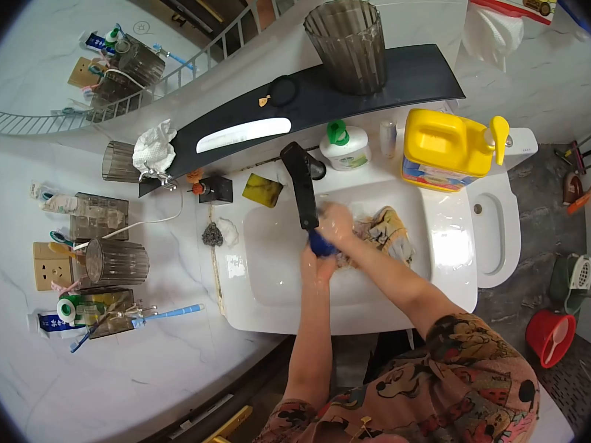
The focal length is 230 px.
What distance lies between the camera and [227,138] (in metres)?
0.307

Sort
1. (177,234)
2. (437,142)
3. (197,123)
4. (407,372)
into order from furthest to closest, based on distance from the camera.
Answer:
(177,234) > (197,123) > (437,142) > (407,372)

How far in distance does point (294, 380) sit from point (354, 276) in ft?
1.063

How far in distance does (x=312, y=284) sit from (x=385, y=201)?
292mm

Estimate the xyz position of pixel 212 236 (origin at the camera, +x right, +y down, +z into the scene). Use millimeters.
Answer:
(-241, 44, 631)

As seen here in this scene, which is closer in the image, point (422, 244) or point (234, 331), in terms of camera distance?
point (422, 244)

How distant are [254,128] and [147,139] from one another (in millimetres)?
176

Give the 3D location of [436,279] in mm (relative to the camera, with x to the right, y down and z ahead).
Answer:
(316, 130, 430)

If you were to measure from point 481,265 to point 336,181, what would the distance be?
3.443 ft

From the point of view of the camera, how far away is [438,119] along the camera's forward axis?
0.231 m

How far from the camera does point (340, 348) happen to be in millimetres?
1186

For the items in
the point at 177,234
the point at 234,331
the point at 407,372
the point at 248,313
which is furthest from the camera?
the point at 234,331

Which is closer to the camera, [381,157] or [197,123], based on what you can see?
[197,123]

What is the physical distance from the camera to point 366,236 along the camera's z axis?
578 mm

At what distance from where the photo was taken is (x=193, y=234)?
59.8 cm

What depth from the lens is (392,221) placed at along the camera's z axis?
1.765ft

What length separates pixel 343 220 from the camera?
20.04 inches

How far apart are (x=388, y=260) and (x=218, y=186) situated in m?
0.468

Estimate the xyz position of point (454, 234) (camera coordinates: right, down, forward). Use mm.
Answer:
(365, 29, 429)

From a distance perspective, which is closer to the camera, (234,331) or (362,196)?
(362,196)

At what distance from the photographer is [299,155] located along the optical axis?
0.401 m

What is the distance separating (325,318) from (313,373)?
12.1 centimetres

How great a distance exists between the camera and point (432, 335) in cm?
22.3
